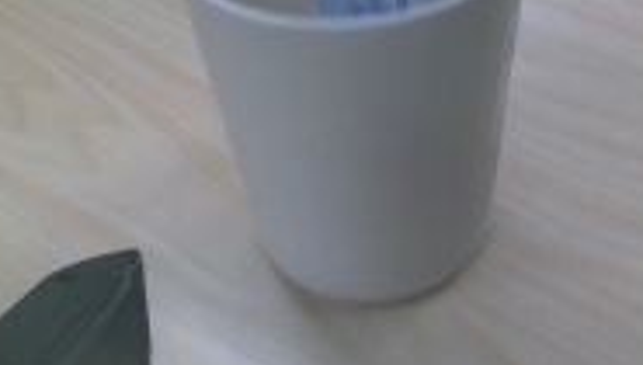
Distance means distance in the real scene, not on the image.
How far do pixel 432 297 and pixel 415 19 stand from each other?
97 mm

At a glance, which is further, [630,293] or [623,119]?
[623,119]

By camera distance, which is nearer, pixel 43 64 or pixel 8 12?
pixel 43 64

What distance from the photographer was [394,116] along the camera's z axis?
155mm

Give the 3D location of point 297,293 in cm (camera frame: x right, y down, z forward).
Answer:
(-0.7, 3.2, 21.7)

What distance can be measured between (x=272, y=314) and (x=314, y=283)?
16mm

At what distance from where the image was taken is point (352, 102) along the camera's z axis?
5.95 inches

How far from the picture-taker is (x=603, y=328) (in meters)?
0.198

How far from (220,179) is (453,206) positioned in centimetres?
9.4

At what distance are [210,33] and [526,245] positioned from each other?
0.116 meters

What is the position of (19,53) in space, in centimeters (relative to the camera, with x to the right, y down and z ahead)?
(-12.0, -5.1, 31.4)

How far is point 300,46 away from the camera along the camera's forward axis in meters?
0.142

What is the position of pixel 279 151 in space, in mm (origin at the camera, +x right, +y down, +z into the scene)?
(-9, -7, 171)

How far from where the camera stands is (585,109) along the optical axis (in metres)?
0.259

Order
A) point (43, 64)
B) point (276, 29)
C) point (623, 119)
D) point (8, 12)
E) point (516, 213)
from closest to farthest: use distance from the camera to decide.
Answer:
point (276, 29) < point (516, 213) < point (623, 119) < point (43, 64) < point (8, 12)

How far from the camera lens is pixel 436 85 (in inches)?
5.95

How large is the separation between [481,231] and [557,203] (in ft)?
0.119

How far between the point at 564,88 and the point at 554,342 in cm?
10.6

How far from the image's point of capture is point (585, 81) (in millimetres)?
268

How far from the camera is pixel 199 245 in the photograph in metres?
0.233

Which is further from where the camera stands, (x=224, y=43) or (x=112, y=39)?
(x=112, y=39)

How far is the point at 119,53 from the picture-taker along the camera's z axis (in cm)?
30.7

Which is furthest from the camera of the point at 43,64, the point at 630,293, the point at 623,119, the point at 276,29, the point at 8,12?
the point at 8,12
